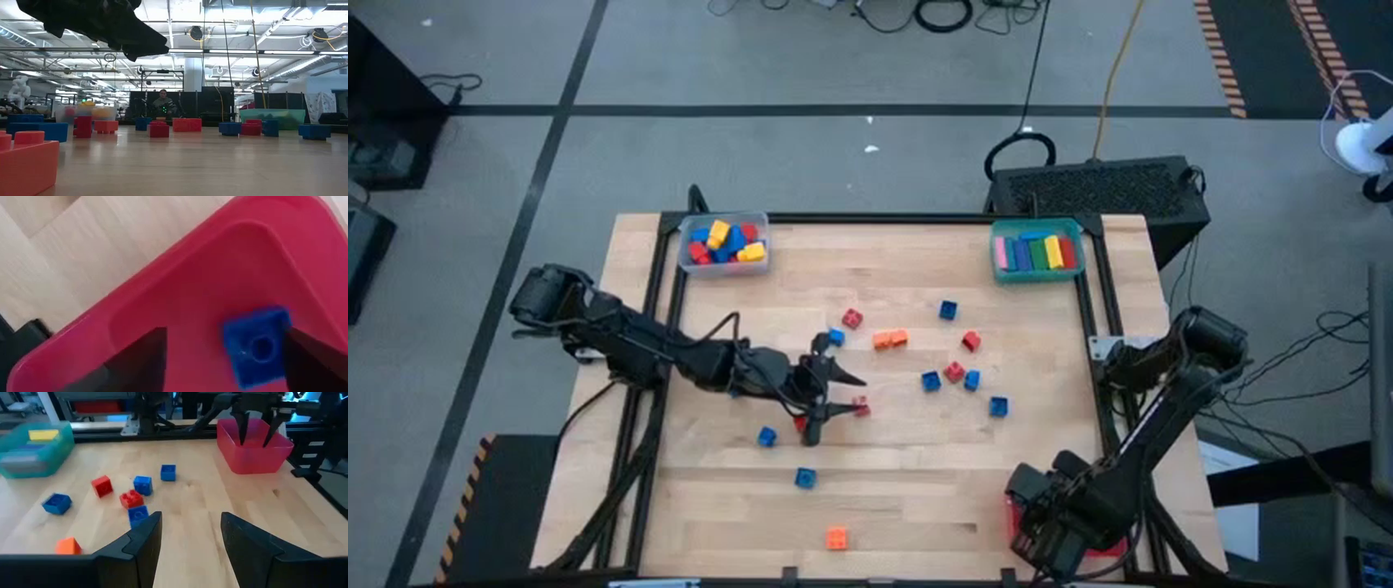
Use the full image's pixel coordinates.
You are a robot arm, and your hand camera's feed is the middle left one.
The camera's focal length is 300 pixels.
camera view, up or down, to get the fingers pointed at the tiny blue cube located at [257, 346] Down in the wrist-cam view.
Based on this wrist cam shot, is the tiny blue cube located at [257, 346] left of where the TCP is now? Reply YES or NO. NO
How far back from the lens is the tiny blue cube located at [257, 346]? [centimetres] Estimated at 14.2 centimeters.
